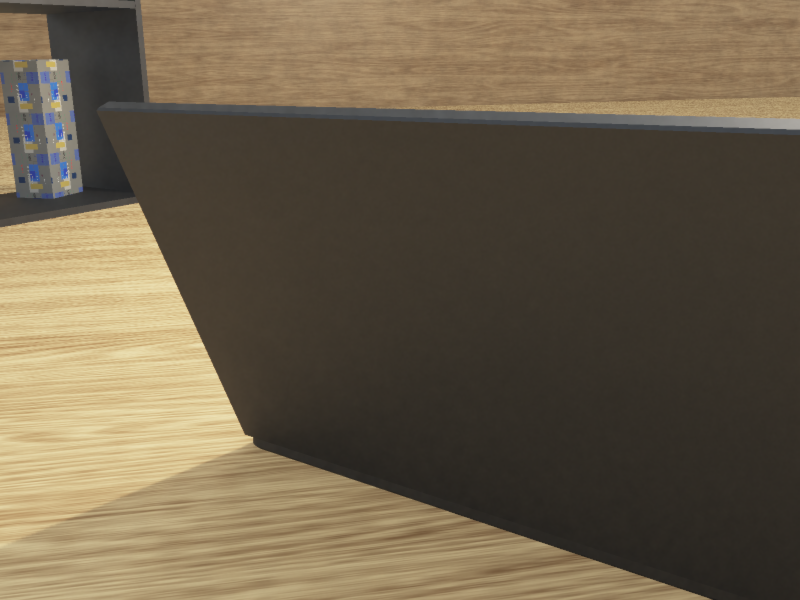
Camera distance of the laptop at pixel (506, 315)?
31.0 cm
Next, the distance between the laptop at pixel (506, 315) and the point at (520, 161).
6.5 cm
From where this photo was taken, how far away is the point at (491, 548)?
37.9 cm
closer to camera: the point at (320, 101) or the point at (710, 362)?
the point at (710, 362)
